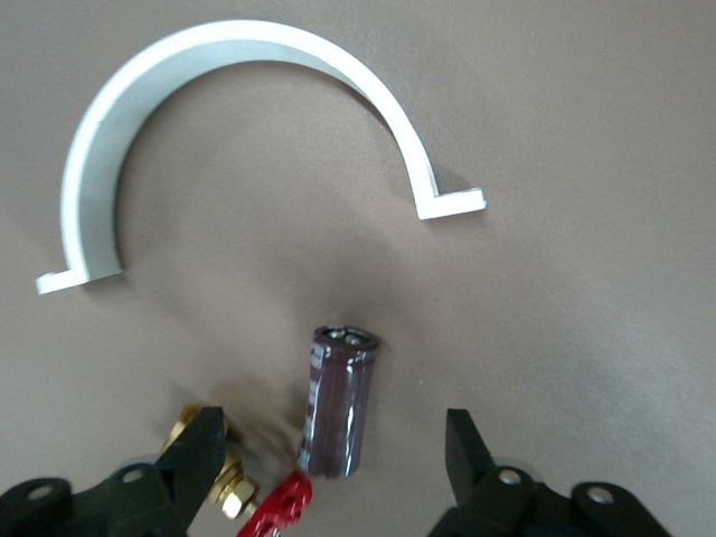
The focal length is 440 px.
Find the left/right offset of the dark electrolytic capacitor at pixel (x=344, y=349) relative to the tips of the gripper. 0.3 cm right
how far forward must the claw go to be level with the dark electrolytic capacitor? 2.0 cm
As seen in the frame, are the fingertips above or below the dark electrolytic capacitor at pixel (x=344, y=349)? below
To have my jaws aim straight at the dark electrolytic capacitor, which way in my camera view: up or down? up
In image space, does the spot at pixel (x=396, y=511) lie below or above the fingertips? below
